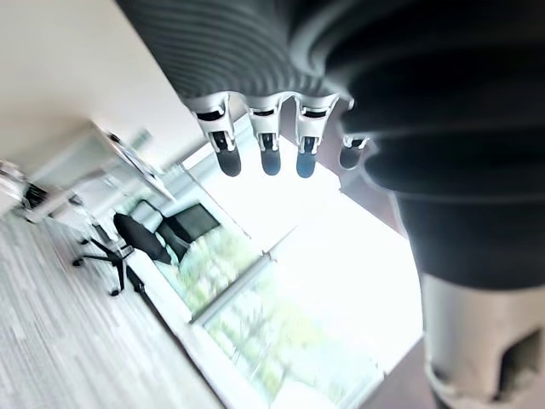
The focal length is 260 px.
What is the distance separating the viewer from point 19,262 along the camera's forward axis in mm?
1521

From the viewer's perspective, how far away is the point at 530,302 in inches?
2.64

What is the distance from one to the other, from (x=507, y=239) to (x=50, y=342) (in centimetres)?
185.5

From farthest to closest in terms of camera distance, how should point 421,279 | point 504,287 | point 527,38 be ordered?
point 421,279, point 504,287, point 527,38

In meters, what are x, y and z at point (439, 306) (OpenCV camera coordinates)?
(0.051, 0.030, 0.081)

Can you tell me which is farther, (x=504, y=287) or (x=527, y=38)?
(x=504, y=287)

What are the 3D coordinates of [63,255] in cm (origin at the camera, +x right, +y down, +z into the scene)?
(-159.3, 31.5, 190.2)

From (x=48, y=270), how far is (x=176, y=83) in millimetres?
2200

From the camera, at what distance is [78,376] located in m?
1.284

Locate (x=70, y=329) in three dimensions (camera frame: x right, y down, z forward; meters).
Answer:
(-1.192, 0.666, 1.466)

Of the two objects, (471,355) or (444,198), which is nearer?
(444,198)

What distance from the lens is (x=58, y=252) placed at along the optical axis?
187.4cm

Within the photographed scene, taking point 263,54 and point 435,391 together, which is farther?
point 435,391

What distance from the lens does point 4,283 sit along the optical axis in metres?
1.340

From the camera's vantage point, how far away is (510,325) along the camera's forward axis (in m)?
0.070

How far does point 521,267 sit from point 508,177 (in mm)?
26

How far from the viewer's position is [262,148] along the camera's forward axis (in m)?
0.162

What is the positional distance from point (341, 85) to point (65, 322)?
198.7 cm

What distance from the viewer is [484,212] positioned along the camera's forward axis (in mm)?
61

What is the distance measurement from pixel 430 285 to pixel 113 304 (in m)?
2.347

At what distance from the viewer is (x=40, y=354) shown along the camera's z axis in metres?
1.212

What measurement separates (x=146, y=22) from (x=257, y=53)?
2.9 centimetres

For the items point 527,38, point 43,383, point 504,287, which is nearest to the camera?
point 527,38
